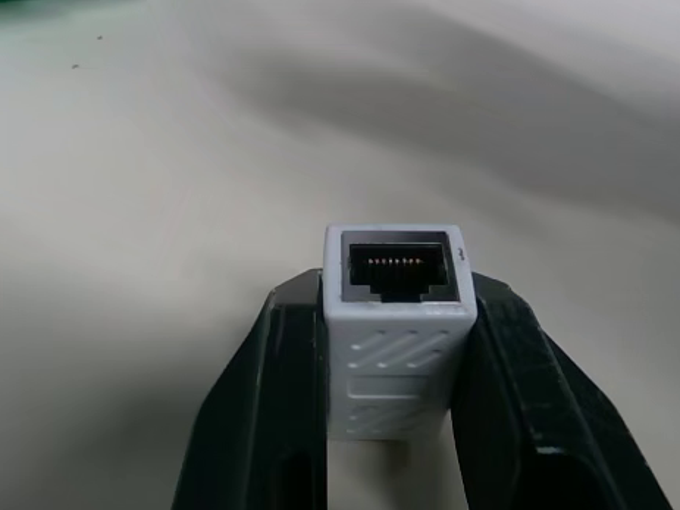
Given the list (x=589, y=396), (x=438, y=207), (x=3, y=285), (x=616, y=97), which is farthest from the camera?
(x=616, y=97)

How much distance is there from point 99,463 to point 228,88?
0.112 meters

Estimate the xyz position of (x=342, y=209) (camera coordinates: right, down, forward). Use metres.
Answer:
(0.001, -0.010, 0.132)

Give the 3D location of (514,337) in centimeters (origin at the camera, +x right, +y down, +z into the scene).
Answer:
(2.2, 1.0, 7.4)

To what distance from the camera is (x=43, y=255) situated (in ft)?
0.352

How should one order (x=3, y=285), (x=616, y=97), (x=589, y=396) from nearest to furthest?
1. (x=589, y=396)
2. (x=3, y=285)
3. (x=616, y=97)

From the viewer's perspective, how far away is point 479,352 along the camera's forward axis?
0.075 meters

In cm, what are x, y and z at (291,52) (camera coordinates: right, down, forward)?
(-1.6, -6.4, 18.3)

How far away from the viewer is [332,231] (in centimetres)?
8.5

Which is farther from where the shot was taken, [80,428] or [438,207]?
[438,207]

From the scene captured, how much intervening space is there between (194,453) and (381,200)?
86 mm

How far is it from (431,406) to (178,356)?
0.041 meters

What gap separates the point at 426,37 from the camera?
0.206 m

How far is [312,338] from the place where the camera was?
73 millimetres

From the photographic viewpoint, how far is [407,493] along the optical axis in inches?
3.37

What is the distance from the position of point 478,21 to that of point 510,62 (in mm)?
33

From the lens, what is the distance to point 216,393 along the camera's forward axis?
6.7cm

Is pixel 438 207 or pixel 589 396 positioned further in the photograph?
pixel 438 207

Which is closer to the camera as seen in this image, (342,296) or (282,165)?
(342,296)

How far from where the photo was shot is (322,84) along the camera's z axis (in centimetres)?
17.1

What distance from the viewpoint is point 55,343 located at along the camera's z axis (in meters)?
0.096
